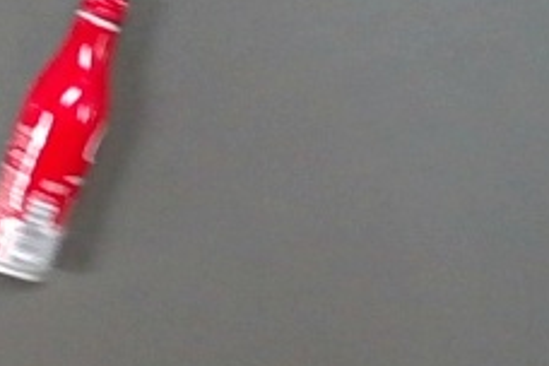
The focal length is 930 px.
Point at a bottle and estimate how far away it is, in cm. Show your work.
Position in the image: (63, 119)
Endpoints: (20, 117), (97, 146)
Size in pixels = √((97 − 20)² + (146 − 117)²) = 82 px
Real size ≈ 5.1 cm
Distance from the camera = focal length × real size ÷ size in pixels = 930 × 5.1 ÷ 82 = 57.8 cm
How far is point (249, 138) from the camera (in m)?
0.605
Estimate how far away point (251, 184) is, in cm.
61.2
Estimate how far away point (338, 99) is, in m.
0.597
